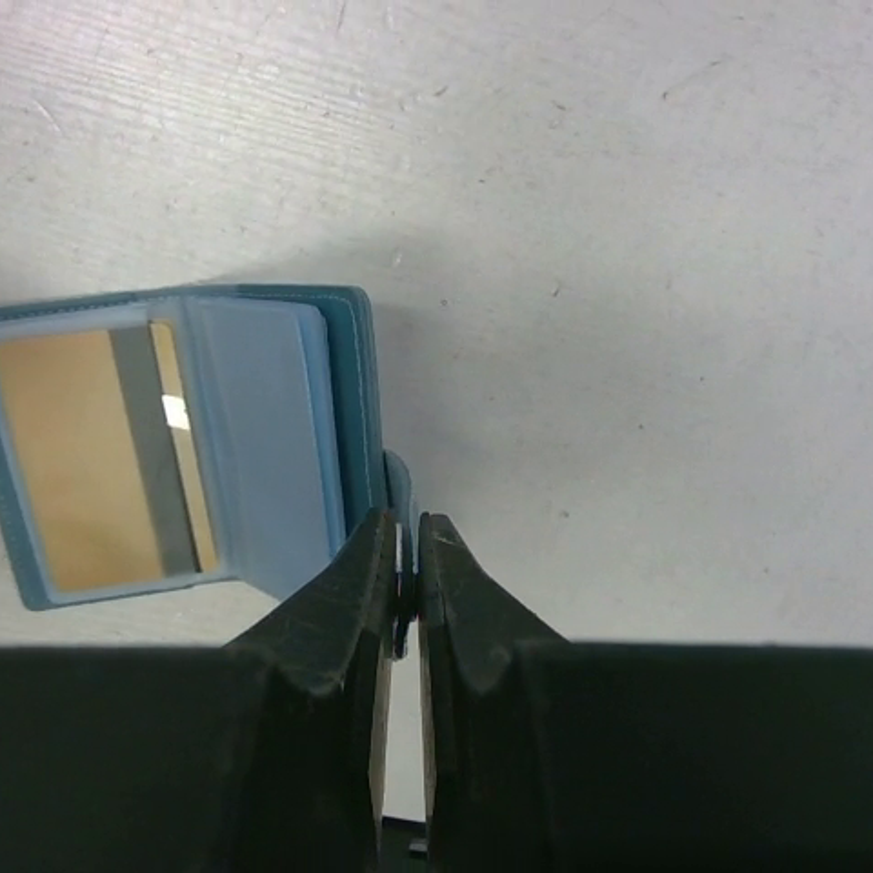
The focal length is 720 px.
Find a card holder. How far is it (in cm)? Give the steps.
Location: (179, 437)
Edges: (154, 292), (181, 587)
Size in pixels = sqrt((181 - 154)^2 + (587 - 292)^2) = 296 px
Actual size: about 9.9 cm
Distance = focal length * actual size / size in pixels = 720 * 9.9 / 296 = 24.1 cm
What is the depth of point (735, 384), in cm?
25.4
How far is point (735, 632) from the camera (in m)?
0.285
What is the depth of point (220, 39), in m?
0.207
